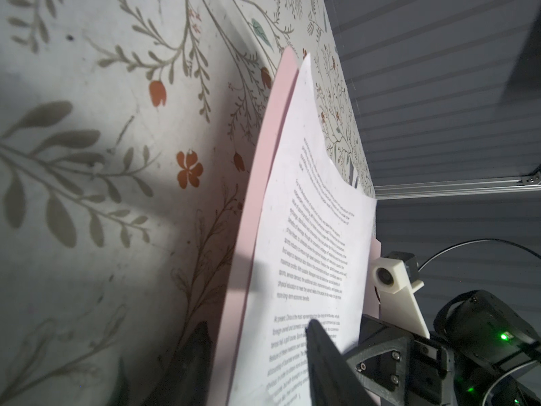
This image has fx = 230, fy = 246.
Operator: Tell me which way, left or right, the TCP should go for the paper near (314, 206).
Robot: Right.
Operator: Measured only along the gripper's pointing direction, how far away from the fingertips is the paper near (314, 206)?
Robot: Roughly 8.6 centimetres.
